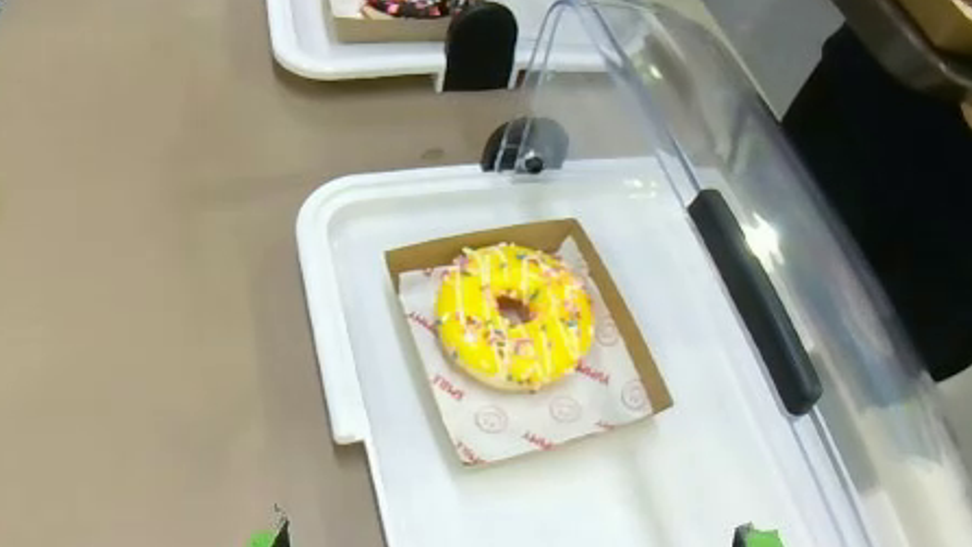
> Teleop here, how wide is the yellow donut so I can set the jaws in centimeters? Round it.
9
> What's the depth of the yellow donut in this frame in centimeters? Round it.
45
